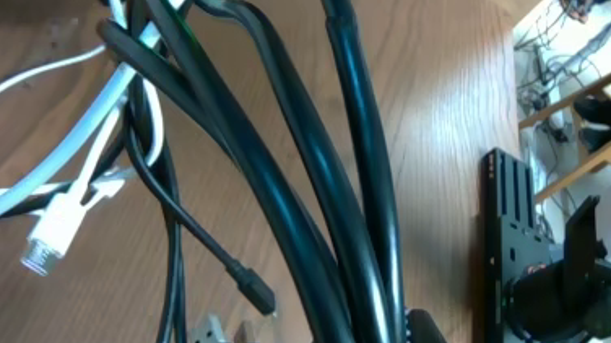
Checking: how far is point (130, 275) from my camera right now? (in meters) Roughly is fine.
Point (130, 275) sits about 0.37 meters away.

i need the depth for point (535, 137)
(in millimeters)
Roughly 2218 millimeters from the viewpoint.

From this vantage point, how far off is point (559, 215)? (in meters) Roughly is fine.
It's 1.91 meters away.

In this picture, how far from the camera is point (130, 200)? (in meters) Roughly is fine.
Maybe 0.39 meters.

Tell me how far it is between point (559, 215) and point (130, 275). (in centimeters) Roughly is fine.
They're about 189 centimeters apart.

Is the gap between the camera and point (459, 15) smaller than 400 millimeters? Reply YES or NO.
NO.

